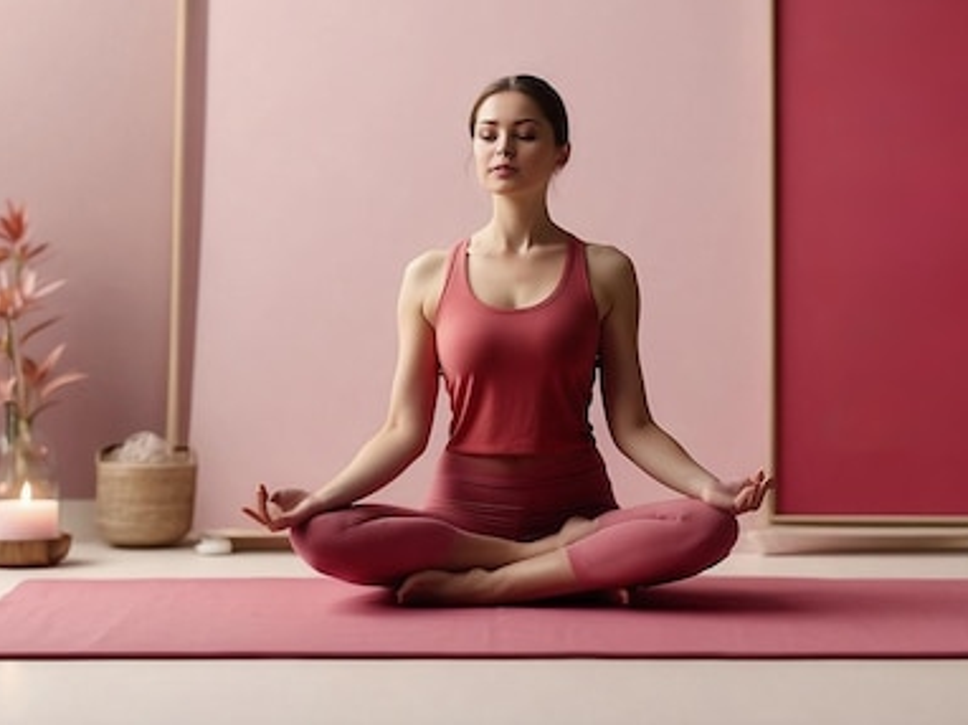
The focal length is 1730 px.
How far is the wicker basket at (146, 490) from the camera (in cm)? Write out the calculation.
Endpoints: (119, 444), (119, 547)
Actual size ≈ 23.4 cm
Size in the image = 547 − 444 = 103 px
Depth = focal length × actual size ÷ size in the image = 1730 × 23.4 ÷ 103 = 393.0 cm
